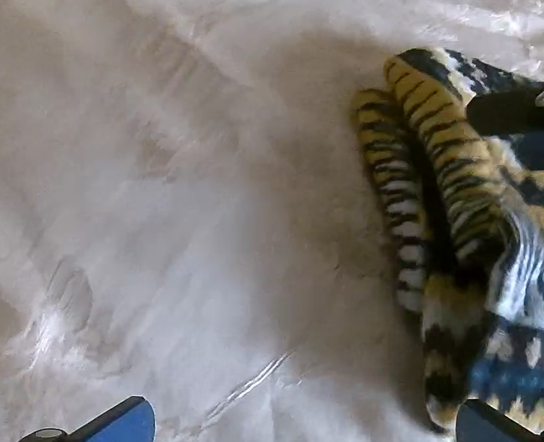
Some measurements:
Q: distance between the spot at pixel column 540, row 275 and the spot at pixel column 54, row 184 in centimetres? Number only. -> 23.6
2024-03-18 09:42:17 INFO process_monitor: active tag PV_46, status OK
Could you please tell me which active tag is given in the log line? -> The active tag in the log line is PV_46.
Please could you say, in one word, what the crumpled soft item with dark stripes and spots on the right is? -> Cloth
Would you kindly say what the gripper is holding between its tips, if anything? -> Nothing
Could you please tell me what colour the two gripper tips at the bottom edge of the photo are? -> Blue
